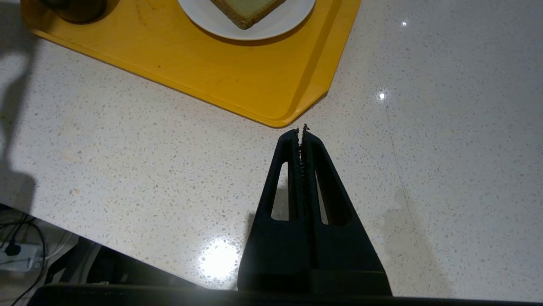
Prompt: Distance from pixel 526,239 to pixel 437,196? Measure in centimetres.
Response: Close to 11.9 cm.

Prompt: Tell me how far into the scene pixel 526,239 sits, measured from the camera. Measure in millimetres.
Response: 336 mm from the camera.

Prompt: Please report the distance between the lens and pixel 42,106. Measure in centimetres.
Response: Roughly 33.7 cm.

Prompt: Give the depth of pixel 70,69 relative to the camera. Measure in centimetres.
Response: The camera is 35.3 cm from pixel 70,69.

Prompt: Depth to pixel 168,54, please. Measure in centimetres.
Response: The depth is 36.6 cm.

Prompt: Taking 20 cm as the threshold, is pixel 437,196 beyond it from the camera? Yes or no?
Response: Yes.

